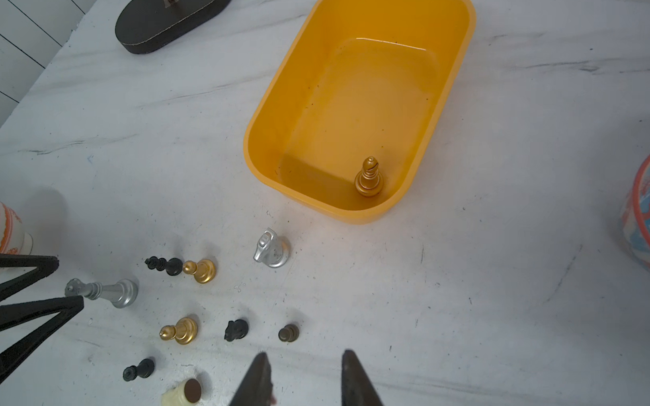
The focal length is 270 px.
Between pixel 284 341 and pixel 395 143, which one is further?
pixel 395 143

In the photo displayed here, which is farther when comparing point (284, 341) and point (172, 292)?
point (172, 292)

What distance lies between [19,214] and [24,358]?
0.297 meters

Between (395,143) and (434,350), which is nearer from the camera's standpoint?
(434,350)

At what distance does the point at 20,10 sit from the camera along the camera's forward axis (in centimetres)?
44.9

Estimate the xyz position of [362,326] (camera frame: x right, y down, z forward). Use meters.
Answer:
(0.034, 0.109, 0.251)

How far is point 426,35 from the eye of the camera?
1.053ft

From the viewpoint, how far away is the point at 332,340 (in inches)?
9.86

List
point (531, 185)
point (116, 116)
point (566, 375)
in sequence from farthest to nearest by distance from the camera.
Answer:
point (116, 116) > point (531, 185) > point (566, 375)

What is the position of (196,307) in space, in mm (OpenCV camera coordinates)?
(-142, 108, 279)

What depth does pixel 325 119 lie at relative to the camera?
12.96 inches

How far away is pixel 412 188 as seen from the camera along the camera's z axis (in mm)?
290

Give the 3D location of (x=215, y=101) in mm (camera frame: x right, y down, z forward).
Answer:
(-156, -134, 374)

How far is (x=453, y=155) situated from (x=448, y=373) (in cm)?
19.4

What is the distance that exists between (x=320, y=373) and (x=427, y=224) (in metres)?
0.168

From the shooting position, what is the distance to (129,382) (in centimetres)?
26.2

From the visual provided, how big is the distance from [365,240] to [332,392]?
0.442 ft

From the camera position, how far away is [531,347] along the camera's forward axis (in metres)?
0.230

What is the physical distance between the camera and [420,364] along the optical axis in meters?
0.235

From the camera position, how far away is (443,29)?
30.6cm

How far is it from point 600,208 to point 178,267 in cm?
41.9

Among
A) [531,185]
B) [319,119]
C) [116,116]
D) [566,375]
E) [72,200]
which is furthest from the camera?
[116,116]

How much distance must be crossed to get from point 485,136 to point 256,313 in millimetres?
295
